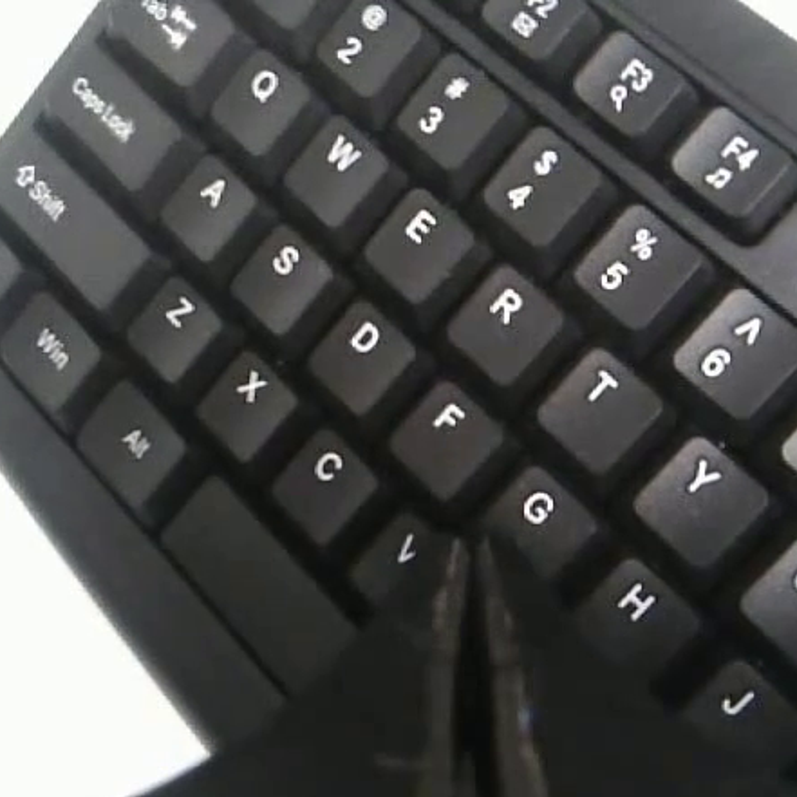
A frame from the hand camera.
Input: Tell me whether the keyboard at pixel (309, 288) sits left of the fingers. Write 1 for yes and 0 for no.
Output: 1
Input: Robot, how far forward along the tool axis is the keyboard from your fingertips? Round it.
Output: About 4 centimetres.
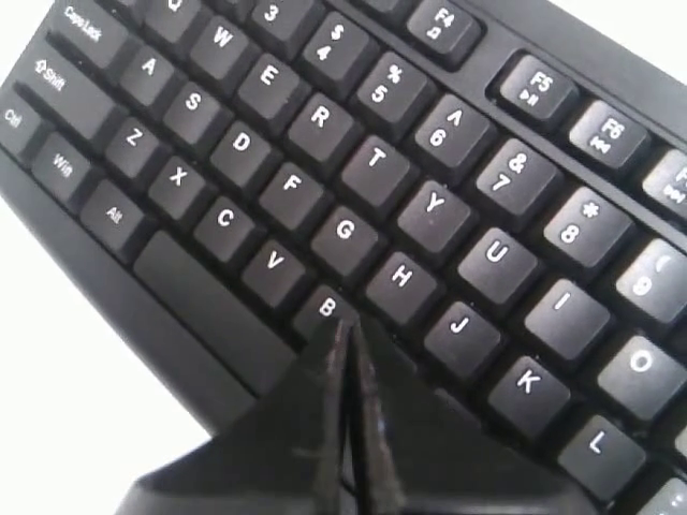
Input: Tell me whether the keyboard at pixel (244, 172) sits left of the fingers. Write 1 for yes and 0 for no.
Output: 1
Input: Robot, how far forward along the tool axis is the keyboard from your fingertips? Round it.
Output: About 4 centimetres.
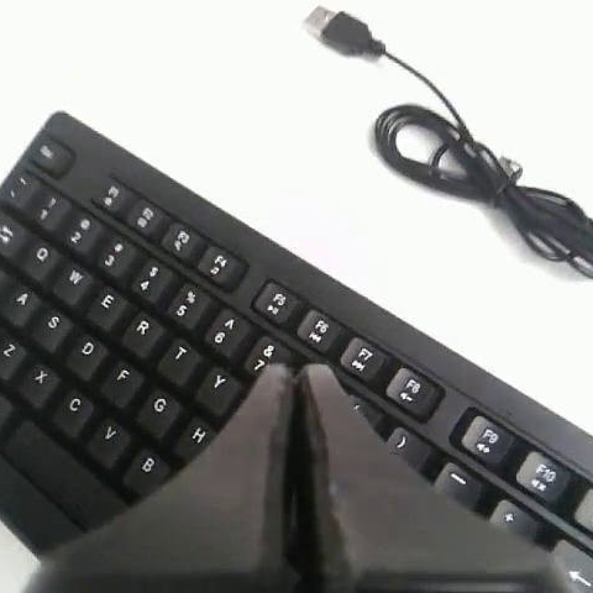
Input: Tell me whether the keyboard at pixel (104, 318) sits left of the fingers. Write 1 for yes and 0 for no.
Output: 1
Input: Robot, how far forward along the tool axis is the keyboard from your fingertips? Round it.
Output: About 12 centimetres.
